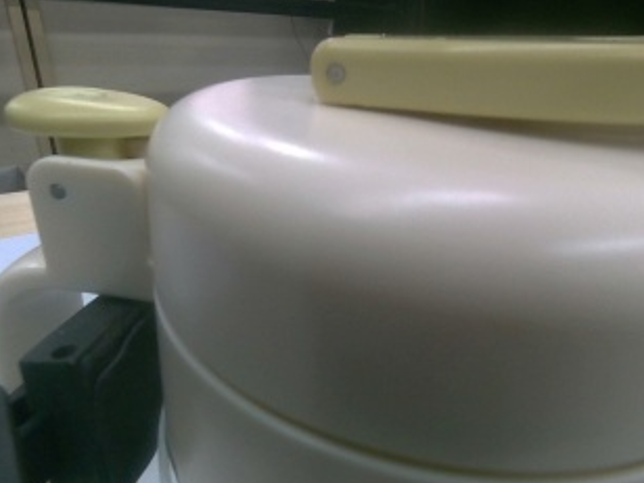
Q: The spot at (x=82, y=343) from the cream lid at (x=475, y=266), distance in cm? Format: JSON
A: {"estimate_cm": 5.5}
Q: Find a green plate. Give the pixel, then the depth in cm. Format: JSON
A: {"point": null, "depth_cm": null}
